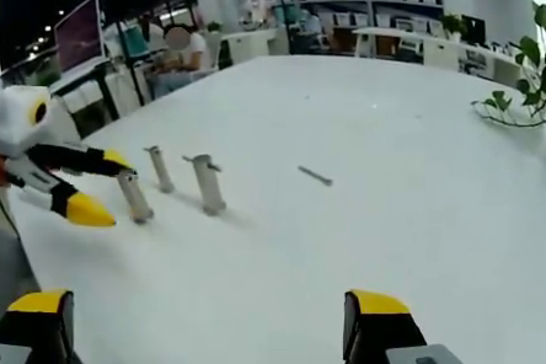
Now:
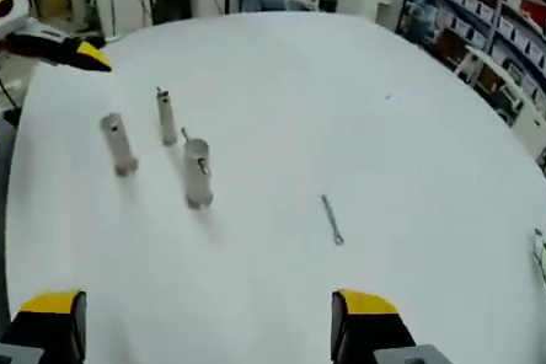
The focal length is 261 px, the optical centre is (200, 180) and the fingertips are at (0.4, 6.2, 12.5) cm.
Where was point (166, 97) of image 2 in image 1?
[156, 149]
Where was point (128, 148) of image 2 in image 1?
[143, 198]
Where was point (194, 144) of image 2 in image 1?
[199, 158]
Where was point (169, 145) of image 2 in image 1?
[168, 192]
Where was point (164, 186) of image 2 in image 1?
[181, 213]
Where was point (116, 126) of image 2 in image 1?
[130, 176]
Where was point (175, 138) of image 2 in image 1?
[171, 185]
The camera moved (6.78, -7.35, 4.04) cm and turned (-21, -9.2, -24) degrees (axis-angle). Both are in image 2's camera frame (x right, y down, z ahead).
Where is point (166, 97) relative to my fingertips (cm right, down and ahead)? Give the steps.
Same point in image 1: (156, 149)
Lens distortion: small
Without the rotation = (156, 149) rotated by (21, 9.2, 24) degrees = (235, 37)
Disparity in x = 235 − 166 = 69 px
Pixels from centre = 235 − 200 = 35 px
Depth = (focal length × move right − pixels from centre × move ahead) ÷ disparity = (261 × 6.78 − 35 × 4.04) ÷ 69 = (1769.58 − 141.4) ÷ 69 = 1628.18 ÷ 69 = 23.6 cm
Right of the camera ≈ -3.2 cm
Down from the camera ≈ -7.8 cm
From the fingertips = (right, down, depth) − fingertips = (-3.2, -7.8, 23.6) − (0.4, 6.2, 12.5) = (-3.6, -14.0, 11.1) cm
Would closing now pinch that exact spot? no
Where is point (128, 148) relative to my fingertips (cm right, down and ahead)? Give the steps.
Same point in image 1: (143, 198)
Lens distortion: small
Without the rotation = (143, 198) rotated by (21, 9.2, 24) degrees = (201, 86)
Disparity in x = 201 − 128 = 73 px
Pixels from centre = 201 − 200 = 1 px
Depth = (focal length × move right − pixels from centre × move ahead) ÷ disparity = (261 × 6.78 − 1 × 4.04) ÷ 73 = (1769.58 − 4.04) ÷ 73 = 1765.54 ÷ 73 = 24.2 cm
Right of the camera ≈ -6.9 cm
Down from the camera ≈ -3.1 cm
From the fingertips = (right, down, depth) − fingertips = (-6.9, -3.1, 24.2) − (0.4, 6.2, 12.5) = (-7.3, -9.3, 11.7) cm
Would closing now pinch that exact spot? no
